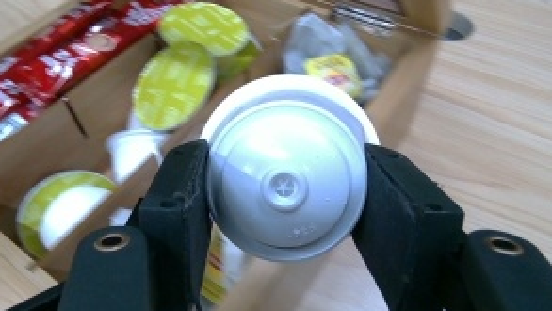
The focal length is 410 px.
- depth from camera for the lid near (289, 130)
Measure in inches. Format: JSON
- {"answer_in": 3.5}
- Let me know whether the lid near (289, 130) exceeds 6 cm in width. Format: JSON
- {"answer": false}
